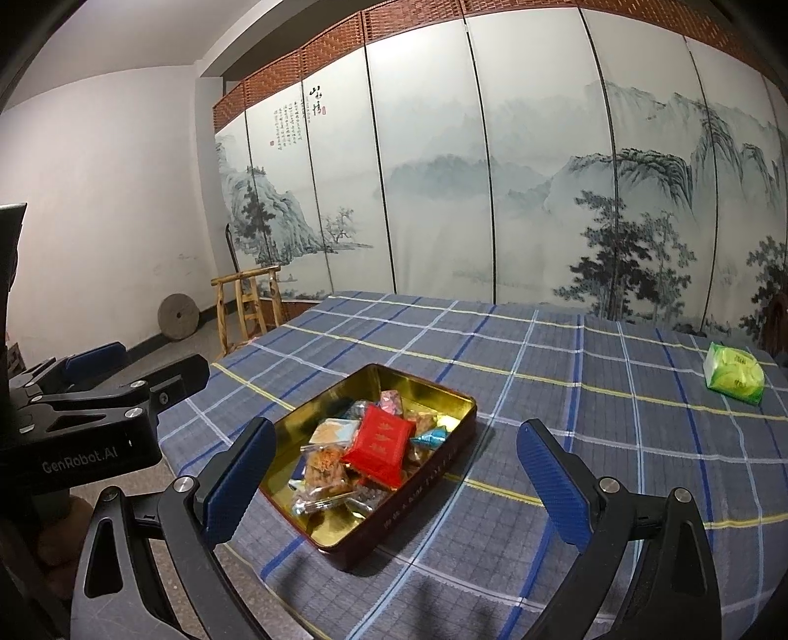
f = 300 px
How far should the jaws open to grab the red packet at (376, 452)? 5.3cm
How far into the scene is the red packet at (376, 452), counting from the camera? 27.5cm
